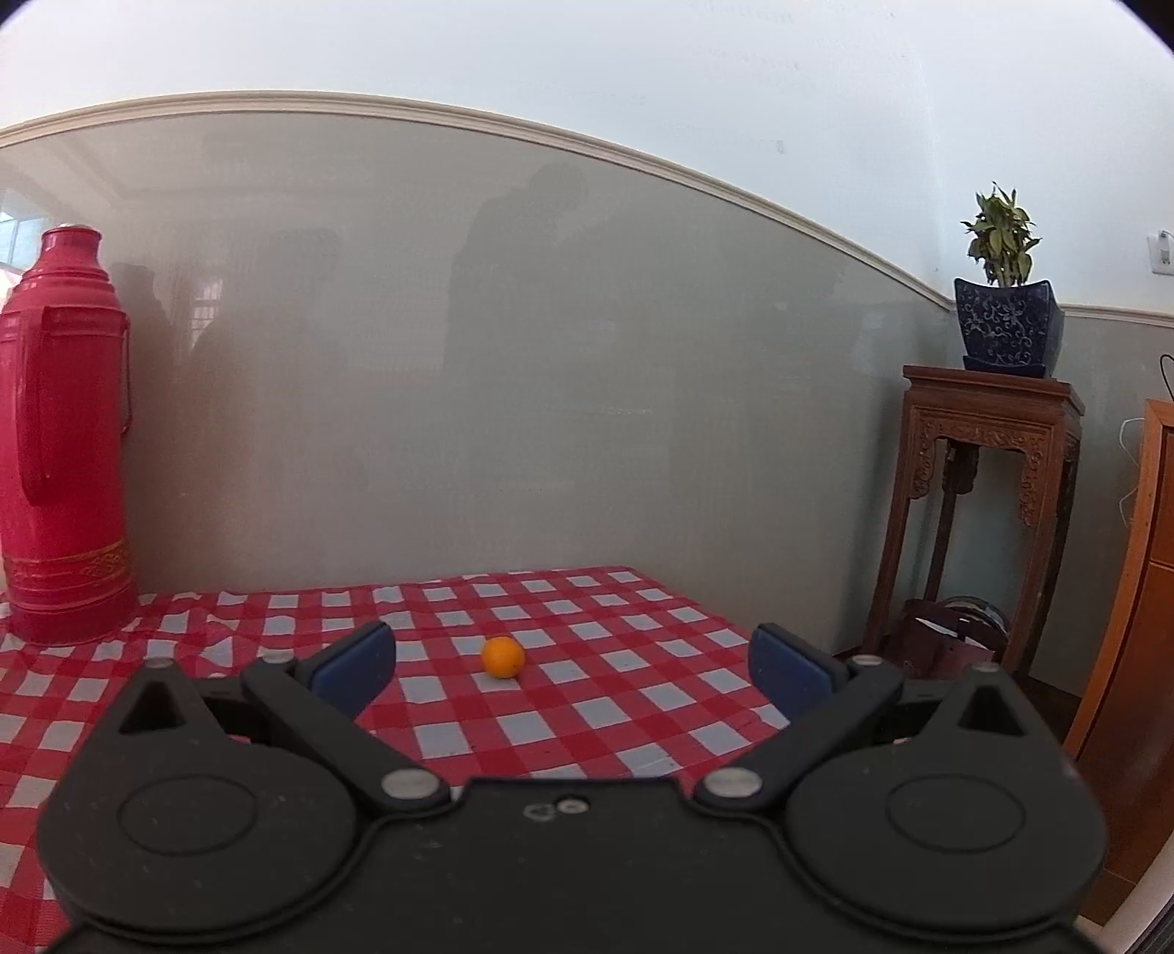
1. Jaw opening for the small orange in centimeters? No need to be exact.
Looks like 3 centimeters.
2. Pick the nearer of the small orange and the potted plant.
That would be the small orange.
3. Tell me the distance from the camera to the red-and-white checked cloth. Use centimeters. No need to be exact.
Estimated at 36 centimeters.
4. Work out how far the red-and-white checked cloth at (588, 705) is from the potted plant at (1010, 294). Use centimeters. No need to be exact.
I'd say 88 centimeters.
